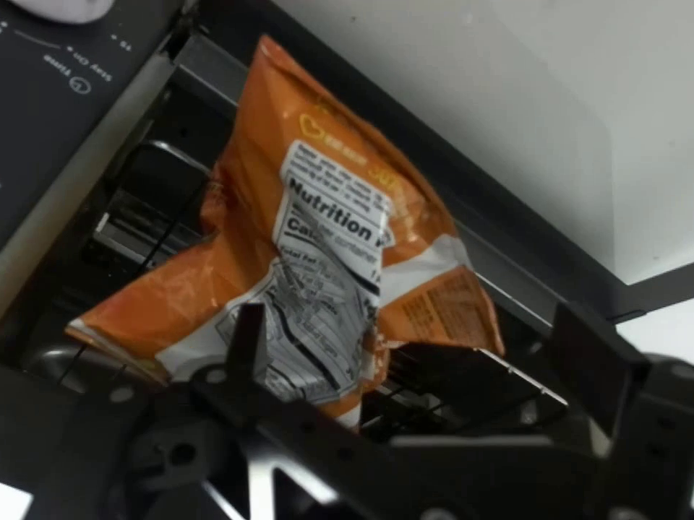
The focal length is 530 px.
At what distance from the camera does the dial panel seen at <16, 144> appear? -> ~5.5 in
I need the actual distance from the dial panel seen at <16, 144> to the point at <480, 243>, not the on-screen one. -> ~8.5 in
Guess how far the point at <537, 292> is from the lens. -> ~11.8 in
